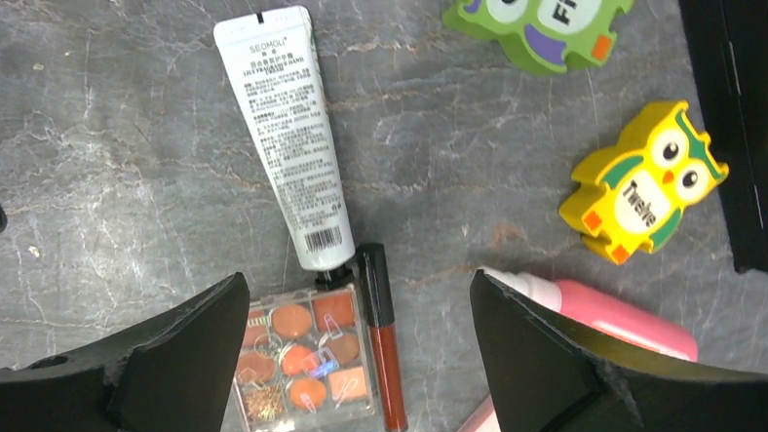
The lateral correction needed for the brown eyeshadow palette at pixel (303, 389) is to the left.
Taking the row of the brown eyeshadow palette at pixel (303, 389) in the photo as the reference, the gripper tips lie above it.
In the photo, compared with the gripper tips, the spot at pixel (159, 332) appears lower.
